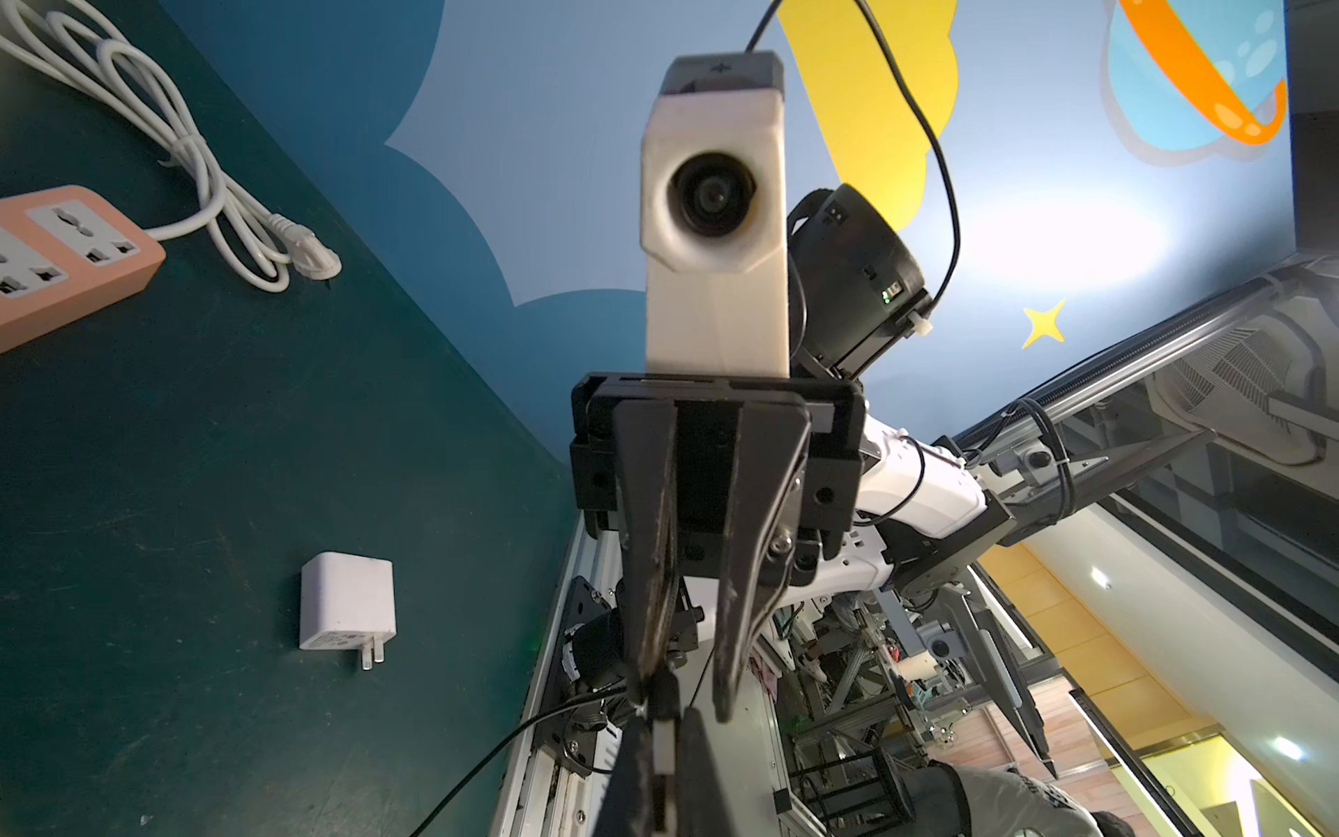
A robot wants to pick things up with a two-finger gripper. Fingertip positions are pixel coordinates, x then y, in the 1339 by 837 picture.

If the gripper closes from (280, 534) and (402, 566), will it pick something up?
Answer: No

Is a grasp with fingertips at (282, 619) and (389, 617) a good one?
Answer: Yes

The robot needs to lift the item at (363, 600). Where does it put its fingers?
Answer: [[267, 605], [400, 621]]

